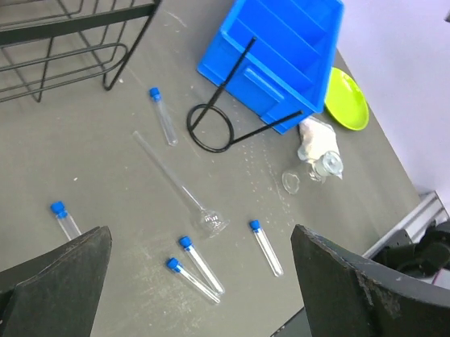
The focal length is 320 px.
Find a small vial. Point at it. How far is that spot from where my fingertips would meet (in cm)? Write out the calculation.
Where the fingertips would meet: at (199, 234), depth ≈ 14.9 cm
Small vial: at (256, 229), depth ≈ 45.5 cm
Forward = object depth − fingertip depth = 45.5 − 14.9 = 30.6 cm
Right of the fingertips ≈ 8.4 cm
Down from the fingertips ≈ 3.2 cm
Distance = √(forward² + right² + down²) = √(30.6² + 8.4² + 3.2²) = 31.9 cm
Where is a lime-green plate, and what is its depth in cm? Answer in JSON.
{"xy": [344, 101], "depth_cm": 68.3}
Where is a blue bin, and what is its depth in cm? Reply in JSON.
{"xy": [280, 80], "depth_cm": 46.6}
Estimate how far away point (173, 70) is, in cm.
48.5
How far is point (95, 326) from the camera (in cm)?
32.3
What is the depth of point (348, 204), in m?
0.588
